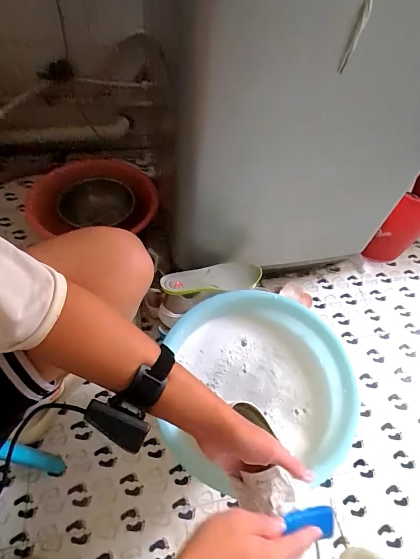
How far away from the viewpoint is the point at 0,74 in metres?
0.910

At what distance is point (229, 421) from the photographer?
370mm

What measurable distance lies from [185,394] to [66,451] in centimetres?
49.7

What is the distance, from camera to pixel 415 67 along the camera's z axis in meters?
0.491

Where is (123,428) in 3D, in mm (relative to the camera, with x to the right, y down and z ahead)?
(-92, 159, 353)

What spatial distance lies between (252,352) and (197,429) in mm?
290

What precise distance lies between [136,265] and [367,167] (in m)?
0.558

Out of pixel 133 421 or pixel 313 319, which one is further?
pixel 313 319

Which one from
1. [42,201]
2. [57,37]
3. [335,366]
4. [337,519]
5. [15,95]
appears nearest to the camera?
[335,366]

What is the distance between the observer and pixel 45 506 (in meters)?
0.652

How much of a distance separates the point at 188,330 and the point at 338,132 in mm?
454

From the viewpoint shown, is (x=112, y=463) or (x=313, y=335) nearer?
(x=313, y=335)

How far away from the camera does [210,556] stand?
0.303 metres

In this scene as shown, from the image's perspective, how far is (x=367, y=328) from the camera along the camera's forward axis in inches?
37.60

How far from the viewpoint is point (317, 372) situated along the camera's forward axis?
617mm

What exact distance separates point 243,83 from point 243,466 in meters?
0.437

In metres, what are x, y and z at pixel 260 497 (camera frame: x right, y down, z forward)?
(0.061, 0.264, 0.400)

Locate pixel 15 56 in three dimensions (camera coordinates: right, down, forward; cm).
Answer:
(-50.8, -58.4, 86.7)

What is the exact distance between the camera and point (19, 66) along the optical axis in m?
0.881

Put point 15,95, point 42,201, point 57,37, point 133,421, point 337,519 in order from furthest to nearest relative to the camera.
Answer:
point 42,201, point 15,95, point 57,37, point 337,519, point 133,421

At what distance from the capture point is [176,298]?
0.739 meters

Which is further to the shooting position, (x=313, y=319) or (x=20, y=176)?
(x=20, y=176)

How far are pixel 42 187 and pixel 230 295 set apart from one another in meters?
0.783
